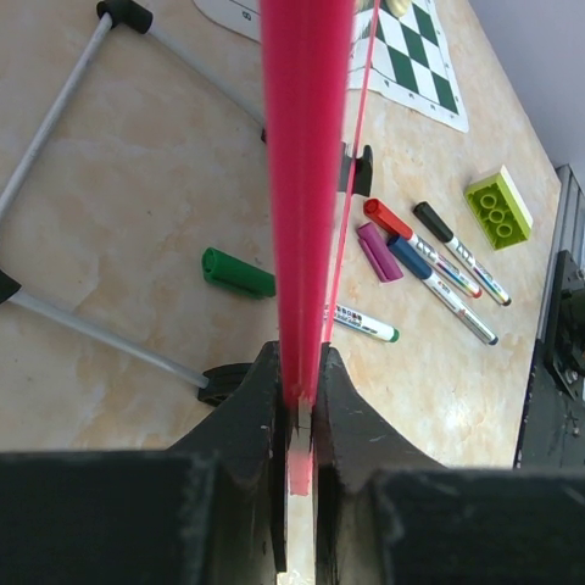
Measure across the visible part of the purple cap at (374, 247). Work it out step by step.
Physical size: about 4.0 cm
Edges: (362, 225), (393, 279)
Size in pixels = sqrt((393 - 362)^2 + (279 - 225)^2) = 62 px
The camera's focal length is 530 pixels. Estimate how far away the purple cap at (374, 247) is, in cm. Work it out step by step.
Distance from the camera = focal length * physical size / size in pixels = 530 * 4.0 / 62 = 34.2 cm
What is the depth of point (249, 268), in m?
0.25
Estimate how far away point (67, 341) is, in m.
0.19
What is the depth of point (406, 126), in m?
0.43
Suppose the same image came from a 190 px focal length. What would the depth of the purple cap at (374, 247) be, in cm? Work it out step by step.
Distance from the camera = focal length * physical size / size in pixels = 190 * 4.0 / 62 = 12.3 cm
